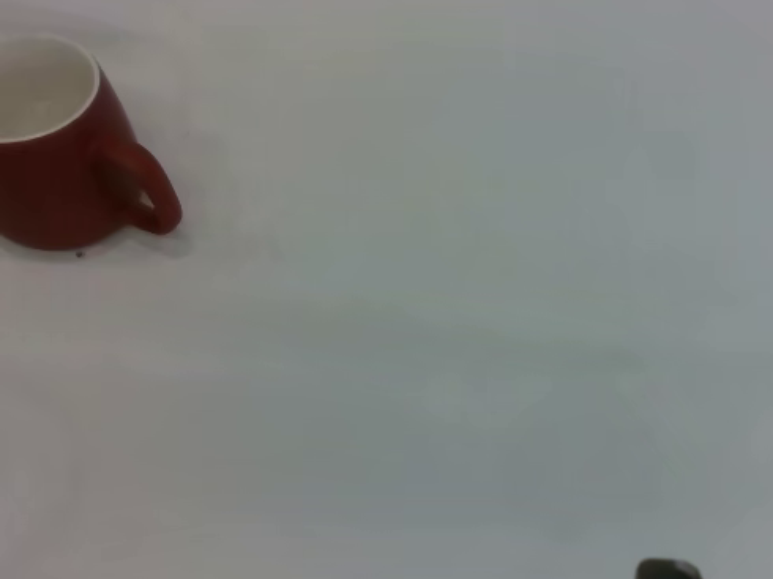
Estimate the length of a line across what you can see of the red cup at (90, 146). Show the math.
Actual size: about 10.3 cm
Endpoints: (90, 56), (90, 243)
Size in pixels = 243 - 56 = 187 px
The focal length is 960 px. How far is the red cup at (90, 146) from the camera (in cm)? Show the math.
Distance = focal length * actual size / size in pixels = 960 * 10.3 / 187 = 52.9 cm
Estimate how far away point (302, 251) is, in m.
0.565
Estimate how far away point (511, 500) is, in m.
0.494
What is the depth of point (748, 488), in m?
0.507
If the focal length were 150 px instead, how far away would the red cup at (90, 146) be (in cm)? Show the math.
Distance = focal length * actual size / size in pixels = 150 * 10.3 / 187 = 8.3 cm
